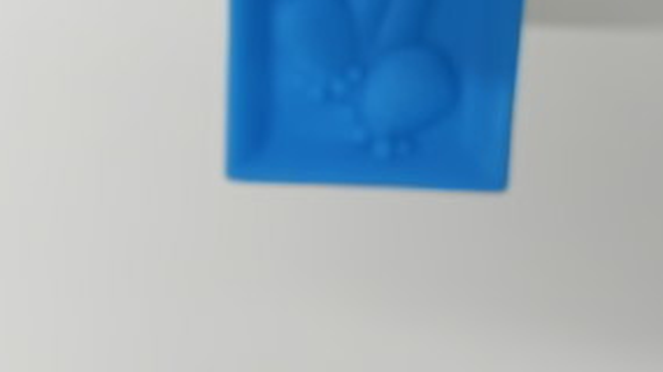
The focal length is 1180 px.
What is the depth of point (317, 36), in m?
0.215
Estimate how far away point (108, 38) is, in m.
0.327
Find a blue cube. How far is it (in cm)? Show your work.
Position in the image: (375, 19)
Edge pixels: (230, 18), (519, 28)
Apparent size = sqrt((519 - 230)**2 + (28 - 18)**2) = 289 px
Actual size ~ 5.2 cm
Depth = focal length * actual size / apparent size = 1180 * 5.2 / 289 = 21.2 cm
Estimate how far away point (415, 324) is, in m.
0.352
